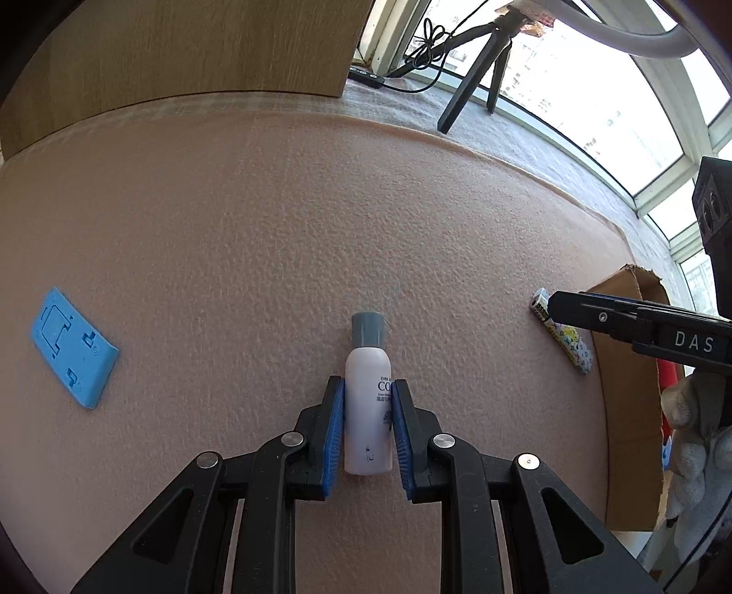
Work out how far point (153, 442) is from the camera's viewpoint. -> Approximately 9.0 centimeters.
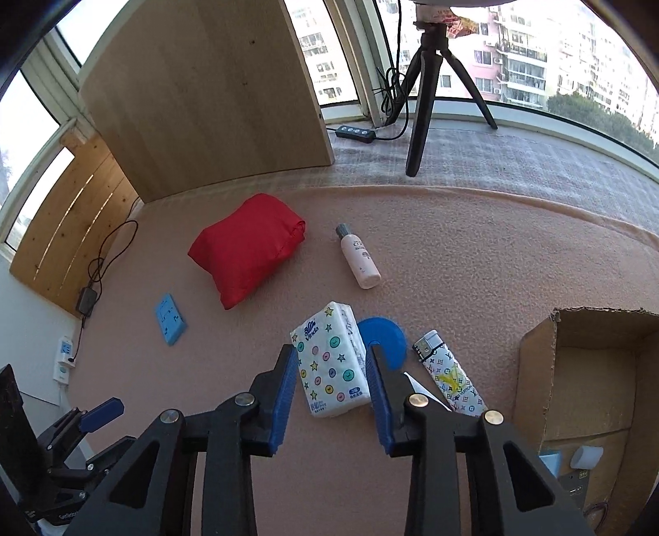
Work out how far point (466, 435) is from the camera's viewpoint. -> Approximately 6.0 centimeters.
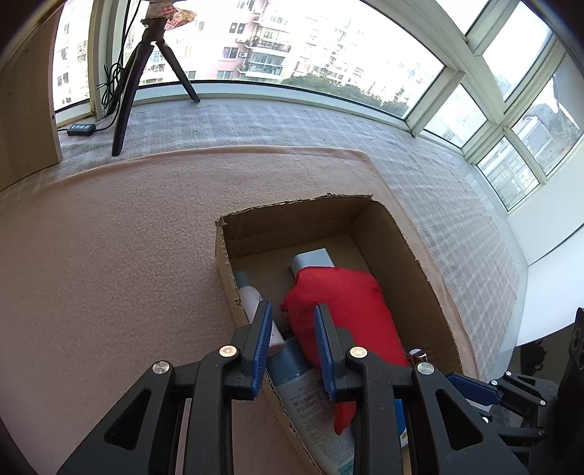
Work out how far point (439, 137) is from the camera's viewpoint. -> Approximately 79.2 centimeters.
